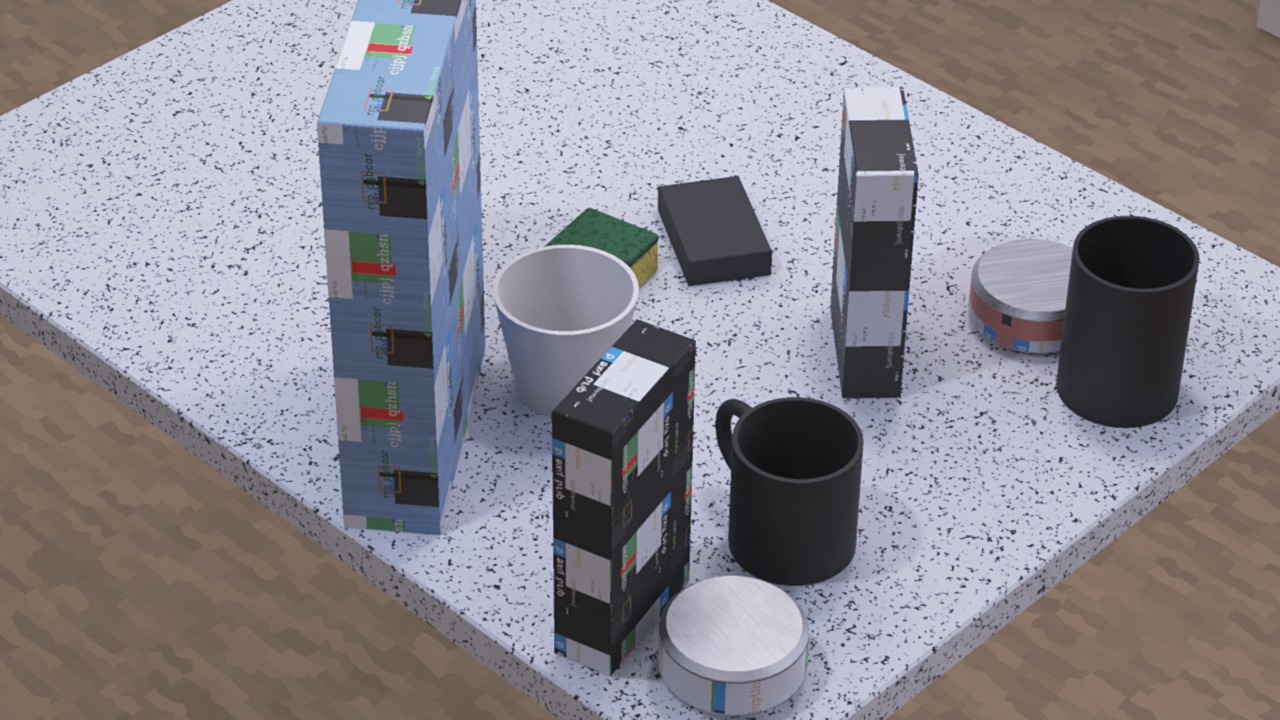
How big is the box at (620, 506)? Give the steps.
Real size ~ 19.8 cm
Edge pixels: (616, 668), (625, 331)
Size in the image = sqrt((625 - 616)**2 + (668 - 331)**2) = 337 px
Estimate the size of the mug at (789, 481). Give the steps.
Real size ~ 11.1 cm
Edge pixels: (789, 397), (789, 585)
Size in the image = 585 - 397 = 188 px
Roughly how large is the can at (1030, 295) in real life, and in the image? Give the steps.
Real size ~ 6.1 cm
Edge pixels: (970, 288), (1065, 300)
Size in the image = sqrt((1065 - 970)**2 + (300 - 288)**2) = 96 px
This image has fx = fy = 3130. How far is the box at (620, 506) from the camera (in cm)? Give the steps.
Depth = focal length * real size / size in the image = 3130 * 19.8 / 337 = 183.9 cm
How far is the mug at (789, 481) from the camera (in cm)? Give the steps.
Depth = focal length * real size / size in the image = 3130 * 11.1 / 188 = 184.8 cm
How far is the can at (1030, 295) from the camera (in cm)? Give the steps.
Depth = focal length * real size / size in the image = 3130 * 6.1 / 96 = 198.9 cm
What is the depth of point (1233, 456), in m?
3.115
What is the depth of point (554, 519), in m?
1.726
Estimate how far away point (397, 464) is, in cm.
183.7
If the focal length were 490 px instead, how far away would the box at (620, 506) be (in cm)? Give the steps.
Depth = focal length * real size / size in the image = 490 * 19.8 / 337 = 28.8 cm
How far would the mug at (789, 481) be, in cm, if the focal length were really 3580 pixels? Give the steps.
Depth = focal length * real size / size in the image = 3580 * 11.1 / 188 = 211.4 cm
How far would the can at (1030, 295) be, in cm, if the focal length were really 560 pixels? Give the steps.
Depth = focal length * real size / size in the image = 560 * 6.1 / 96 = 35.6 cm
